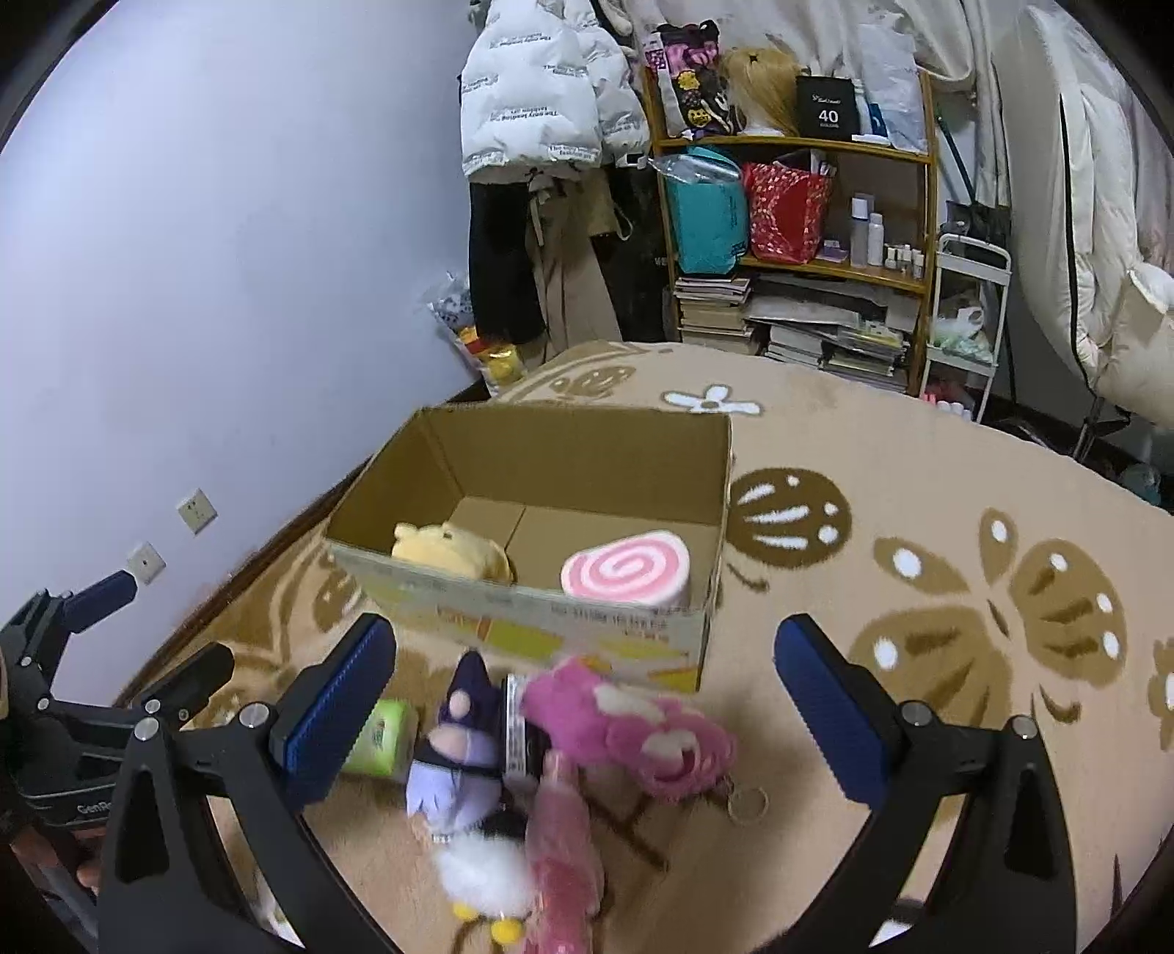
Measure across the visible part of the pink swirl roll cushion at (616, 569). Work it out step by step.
Real size ≈ 7.6 cm
Edge pixels: (562, 569), (690, 569)
Size in the image = 690 - 562 = 128 px
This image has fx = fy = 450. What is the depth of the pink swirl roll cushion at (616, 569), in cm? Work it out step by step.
Distance = focal length * real size / size in the image = 450 * 7.6 / 128 = 26.7 cm
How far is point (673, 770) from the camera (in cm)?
18.3
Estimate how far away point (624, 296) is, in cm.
120.7
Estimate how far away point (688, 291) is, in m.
1.100
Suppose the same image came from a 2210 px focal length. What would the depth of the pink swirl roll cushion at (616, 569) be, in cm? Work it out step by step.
Distance = focal length * real size / size in the image = 2210 * 7.6 / 128 = 131.2 cm
